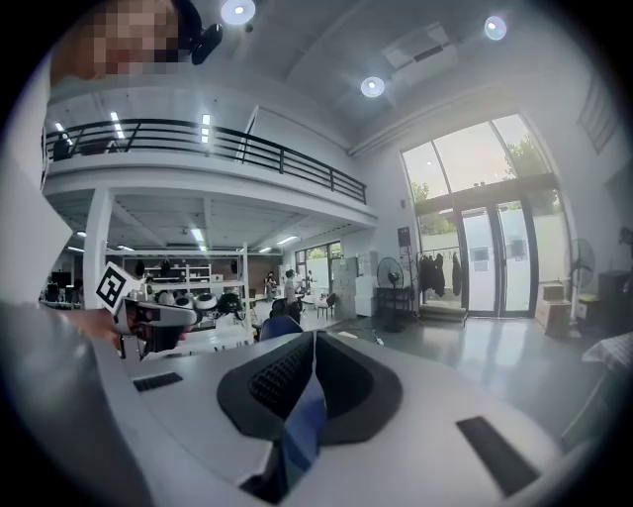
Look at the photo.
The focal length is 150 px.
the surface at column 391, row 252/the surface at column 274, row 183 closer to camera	The surface at column 274, row 183.
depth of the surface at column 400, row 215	11.2 feet.
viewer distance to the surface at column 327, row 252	18.2 feet.
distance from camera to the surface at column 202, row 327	6.9 feet.
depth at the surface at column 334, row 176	11.0 feet.
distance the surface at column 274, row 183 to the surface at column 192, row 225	9.1 feet.
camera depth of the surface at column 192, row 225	10.5 feet.
